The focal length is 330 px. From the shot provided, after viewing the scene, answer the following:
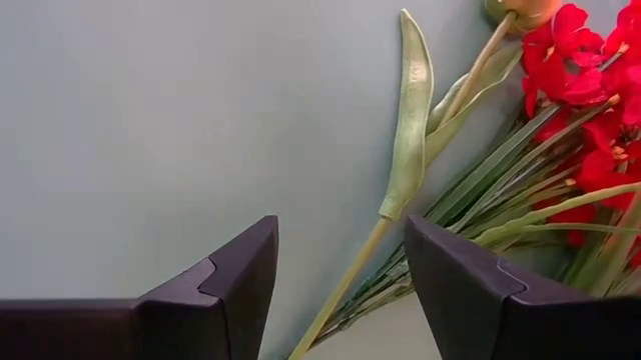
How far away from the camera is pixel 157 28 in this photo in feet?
0.50

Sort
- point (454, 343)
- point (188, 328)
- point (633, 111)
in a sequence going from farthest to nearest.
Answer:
1. point (633, 111)
2. point (454, 343)
3. point (188, 328)

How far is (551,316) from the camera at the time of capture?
0.05 metres

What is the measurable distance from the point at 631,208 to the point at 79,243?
22.9cm

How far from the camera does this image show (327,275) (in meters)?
0.16

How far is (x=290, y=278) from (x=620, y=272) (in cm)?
13.8

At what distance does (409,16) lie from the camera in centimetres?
16.2

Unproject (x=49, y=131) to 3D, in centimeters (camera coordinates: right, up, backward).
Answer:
(-12.2, 2.0, -14.6)

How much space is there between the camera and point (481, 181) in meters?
0.15

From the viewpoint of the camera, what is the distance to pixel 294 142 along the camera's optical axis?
0.16 metres

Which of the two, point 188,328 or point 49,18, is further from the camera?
point 49,18

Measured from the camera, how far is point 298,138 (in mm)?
158

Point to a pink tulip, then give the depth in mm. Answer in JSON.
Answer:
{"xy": [421, 110], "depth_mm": 152}

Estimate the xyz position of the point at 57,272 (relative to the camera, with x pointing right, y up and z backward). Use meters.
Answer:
(-0.119, -0.044, -0.146)

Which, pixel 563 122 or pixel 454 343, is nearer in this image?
pixel 454 343

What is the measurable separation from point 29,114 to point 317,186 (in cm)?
13.5

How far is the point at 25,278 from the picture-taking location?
0.474 ft

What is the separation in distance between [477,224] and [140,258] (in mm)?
156
